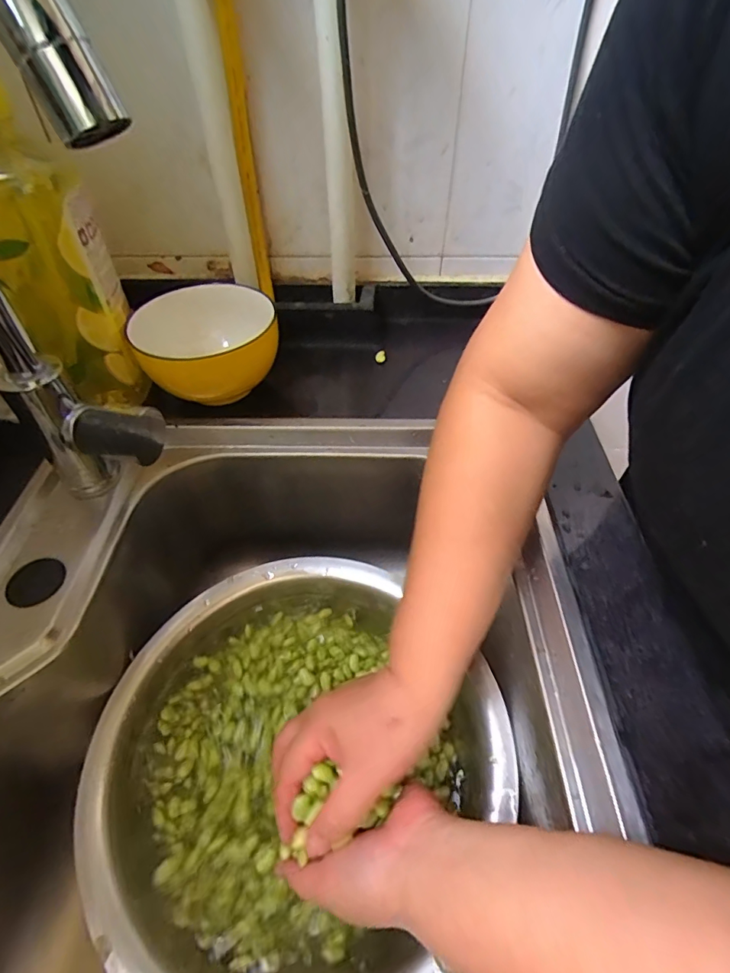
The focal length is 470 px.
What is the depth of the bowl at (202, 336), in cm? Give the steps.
Edges: (125, 336), (279, 336)
Physical size ≈ 14.9 cm
Apparent size = 279 − 125 = 154 px
Depth = focal length × physical size / apparent size = 470 × 14.9 / 154 = 45.5 cm
